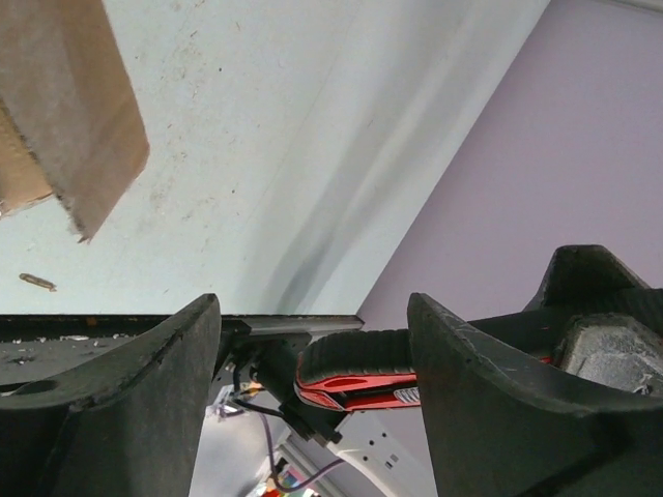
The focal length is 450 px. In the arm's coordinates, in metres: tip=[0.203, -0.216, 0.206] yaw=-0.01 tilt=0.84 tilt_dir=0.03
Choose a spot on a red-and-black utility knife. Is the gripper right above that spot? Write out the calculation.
Red-and-black utility knife: at (355, 375)
Where the gripper would land: (36, 95)
Gap right in the picture ~ -0.006 m, ignoring height (the point only appears right of the landing spot because of the viewpoint)
Gap up in the picture ~ -0.011 m
Picture right, in the arm's axes = (cos(yaw), sin(yaw)) = (cos(-0.01), sin(-0.01)) = (1.000, -0.010)
Picture up, in the arm's axes = (-sin(yaw), cos(yaw)) = (0.010, 1.000)
Move = gap right * picture right + gap up * picture up = -0.006 * (1.000, -0.010) + (-0.011) * (0.010, 1.000) = (-0.006, -0.011) m
Target = tip + move = (0.203, -0.216) + (-0.006, -0.011) = (0.197, -0.227) m
Distance to move = sqrt((-0.006)**2 + (-0.011)**2) = 0.013 m
Lined up (within 0.02 m)? 0.013 < 0.02, so yes
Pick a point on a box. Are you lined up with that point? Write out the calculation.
Box: at (11, 104)
Where the gripper would land: (36, 95)
Gap right in the picture ~ -0.041 m
Gap up in the picture ~ 0.072 m, ignoring height (the point only appears below the landing spot because of the viewpoint)
Picture right, in the arm's axes = (cos(yaw), sin(yaw)) = (cos(-0.01), sin(-0.01)) = (1.000, -0.010)
Picture up, in the arm's axes = (-sin(yaw), cos(yaw)) = (0.010, 1.000)
Move = gap right * picture right + gap up * picture up = -0.041 * (1.000, -0.010) + 0.072 * (0.010, 1.000) = (-0.040, 0.072) m
Target = tip + move = (0.203, -0.216) + (-0.040, 0.072) = (0.163, -0.144) m
Distance to move = sqrt((-0.040)**2 + 0.072**2) = 0.082 m
Lined up (within 0.02 m)? 0.082 >= 0.02, so no
